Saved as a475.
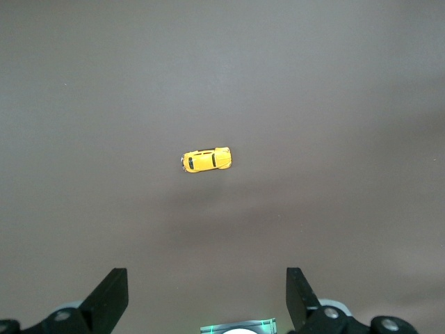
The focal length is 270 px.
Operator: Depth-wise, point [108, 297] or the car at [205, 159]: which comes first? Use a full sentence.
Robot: Of the two, point [108, 297] and the car at [205, 159], the one nearest the camera is point [108, 297].
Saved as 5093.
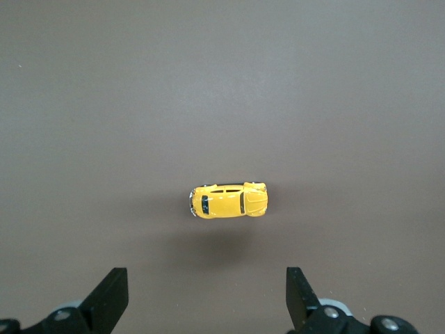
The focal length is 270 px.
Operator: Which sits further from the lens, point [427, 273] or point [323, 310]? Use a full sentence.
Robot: Between point [427, 273] and point [323, 310], the one that lies farther from the camera is point [427, 273].
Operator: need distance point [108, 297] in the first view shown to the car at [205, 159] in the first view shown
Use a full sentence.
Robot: The vector from point [108, 297] in the first view shown to the car at [205, 159] in the first view shown has a length of 46.1cm.
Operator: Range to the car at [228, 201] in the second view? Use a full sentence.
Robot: The camera's distance to the car at [228, 201] in the second view comes out to 36.0cm.
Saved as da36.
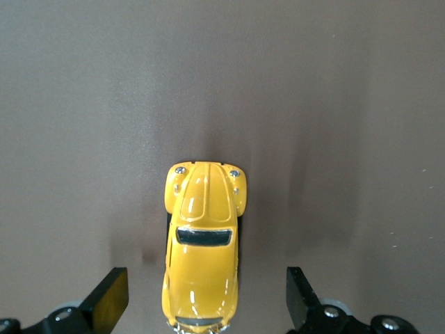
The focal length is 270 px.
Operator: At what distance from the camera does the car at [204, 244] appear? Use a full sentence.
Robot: Measured from the camera, the car at [204, 244] is 14.6cm away.
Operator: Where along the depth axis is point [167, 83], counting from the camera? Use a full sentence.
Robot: Looking through the camera, point [167, 83] is about 16.4cm away.
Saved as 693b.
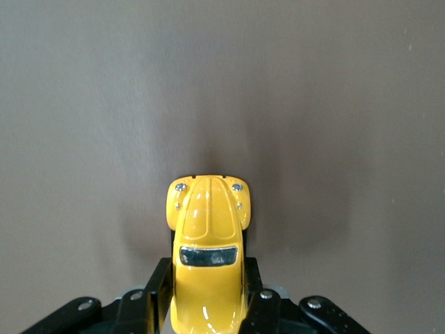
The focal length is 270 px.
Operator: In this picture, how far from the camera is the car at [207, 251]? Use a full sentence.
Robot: The car at [207, 251] sits 13.9cm from the camera.
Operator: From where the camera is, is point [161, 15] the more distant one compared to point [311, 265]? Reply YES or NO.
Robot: NO
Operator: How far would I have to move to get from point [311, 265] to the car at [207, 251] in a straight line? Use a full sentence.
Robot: The 3D distance between point [311, 265] and the car at [207, 251] comes to 7.7cm.
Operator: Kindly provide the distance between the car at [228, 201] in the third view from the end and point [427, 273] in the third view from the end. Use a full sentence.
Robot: Point [427, 273] in the third view from the end lies at a distance from the car at [228, 201] in the third view from the end of about 32.8cm.
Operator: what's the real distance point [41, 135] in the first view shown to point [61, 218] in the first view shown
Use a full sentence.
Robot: A straight line from point [41, 135] in the first view shown to point [61, 218] in the first view shown would be 19.5cm long.
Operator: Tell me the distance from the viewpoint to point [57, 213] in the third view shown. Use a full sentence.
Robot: From the lens, point [57, 213] in the third view shown is about 16.8cm away.
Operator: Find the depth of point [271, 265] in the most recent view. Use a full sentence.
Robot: Point [271, 265] in the most recent view sits 17.3cm from the camera.
